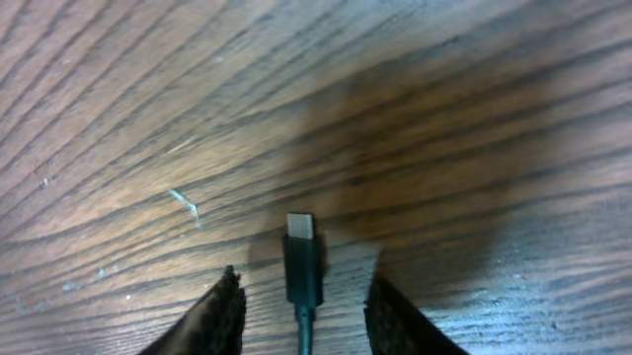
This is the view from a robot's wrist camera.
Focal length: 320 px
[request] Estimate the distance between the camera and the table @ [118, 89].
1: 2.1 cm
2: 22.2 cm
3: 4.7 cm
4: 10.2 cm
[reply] 4
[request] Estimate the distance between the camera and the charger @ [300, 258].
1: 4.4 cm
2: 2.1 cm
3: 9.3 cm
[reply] 3
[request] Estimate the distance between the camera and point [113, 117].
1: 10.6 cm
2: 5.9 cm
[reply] 1
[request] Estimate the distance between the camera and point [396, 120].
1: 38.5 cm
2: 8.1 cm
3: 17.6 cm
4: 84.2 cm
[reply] 2
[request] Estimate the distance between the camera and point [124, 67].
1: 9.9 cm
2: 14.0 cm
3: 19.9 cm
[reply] 1
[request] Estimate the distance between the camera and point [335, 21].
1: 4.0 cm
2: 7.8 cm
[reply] 2
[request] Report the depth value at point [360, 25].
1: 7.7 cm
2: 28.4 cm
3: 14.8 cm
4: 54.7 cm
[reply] 1
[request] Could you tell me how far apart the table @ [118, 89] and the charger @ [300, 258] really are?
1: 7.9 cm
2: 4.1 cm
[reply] 1
